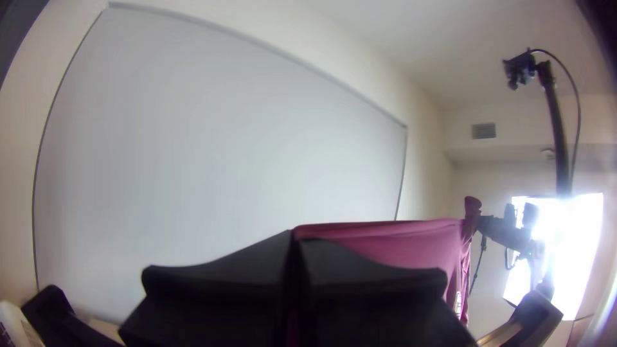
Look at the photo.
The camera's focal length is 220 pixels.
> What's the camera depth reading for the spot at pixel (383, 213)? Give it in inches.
45.4 inches
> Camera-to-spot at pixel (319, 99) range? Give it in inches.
37.8 inches
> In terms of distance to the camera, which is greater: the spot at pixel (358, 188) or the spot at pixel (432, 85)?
the spot at pixel (432, 85)
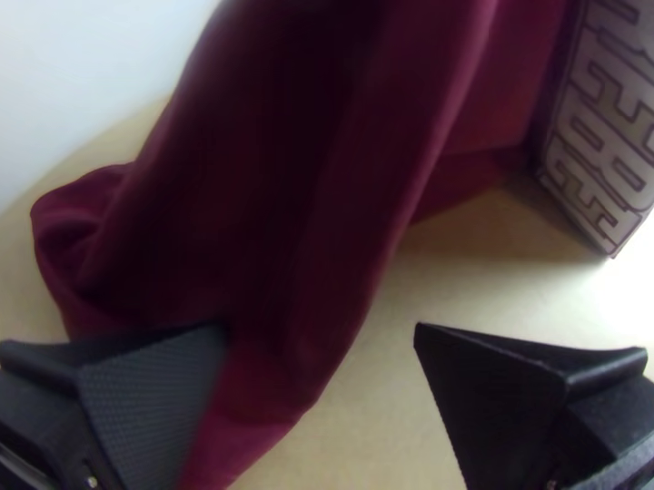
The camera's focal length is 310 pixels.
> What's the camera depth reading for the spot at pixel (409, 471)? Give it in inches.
4.5 inches
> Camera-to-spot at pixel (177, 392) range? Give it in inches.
2.7 inches
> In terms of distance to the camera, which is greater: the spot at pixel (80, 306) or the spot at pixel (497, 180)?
the spot at pixel (497, 180)
